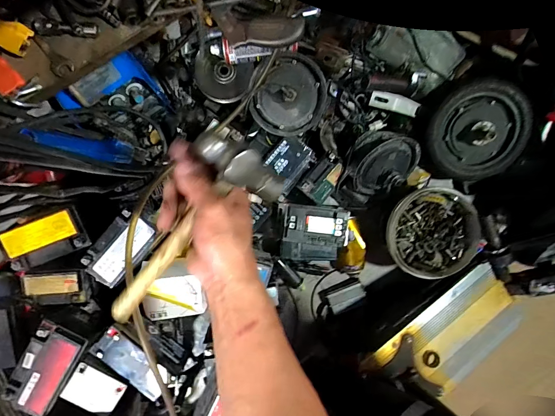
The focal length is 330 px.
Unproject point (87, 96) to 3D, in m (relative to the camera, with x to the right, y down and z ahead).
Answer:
(-0.334, -0.196, 0.572)

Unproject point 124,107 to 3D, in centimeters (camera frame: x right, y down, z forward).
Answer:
(-29.8, -19.6, 63.5)

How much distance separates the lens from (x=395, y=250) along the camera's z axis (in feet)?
2.454

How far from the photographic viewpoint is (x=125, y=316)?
36.5 centimetres

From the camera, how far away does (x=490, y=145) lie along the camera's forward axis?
2.555ft

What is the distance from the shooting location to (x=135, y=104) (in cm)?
64.7

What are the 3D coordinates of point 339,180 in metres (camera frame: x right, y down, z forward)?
(0.139, -0.062, 0.740)

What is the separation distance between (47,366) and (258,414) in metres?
0.461

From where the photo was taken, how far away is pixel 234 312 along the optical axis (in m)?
0.309

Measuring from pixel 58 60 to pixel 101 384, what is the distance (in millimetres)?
535

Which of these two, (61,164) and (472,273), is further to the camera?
(472,273)

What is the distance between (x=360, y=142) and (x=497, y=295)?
1.569 feet

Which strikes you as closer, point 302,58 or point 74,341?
point 74,341

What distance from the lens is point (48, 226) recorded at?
60.3cm

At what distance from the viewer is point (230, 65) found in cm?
74.4

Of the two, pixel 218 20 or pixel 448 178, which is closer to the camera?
pixel 218 20

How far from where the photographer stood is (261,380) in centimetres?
28.7

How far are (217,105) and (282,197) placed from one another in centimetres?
27.5

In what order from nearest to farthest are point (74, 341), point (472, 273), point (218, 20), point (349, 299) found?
point (218, 20) < point (74, 341) < point (472, 273) < point (349, 299)

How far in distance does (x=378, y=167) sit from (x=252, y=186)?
0.501 meters

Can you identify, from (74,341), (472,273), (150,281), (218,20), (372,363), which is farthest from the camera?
(472,273)

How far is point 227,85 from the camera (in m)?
0.767

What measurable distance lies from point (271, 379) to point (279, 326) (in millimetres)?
46
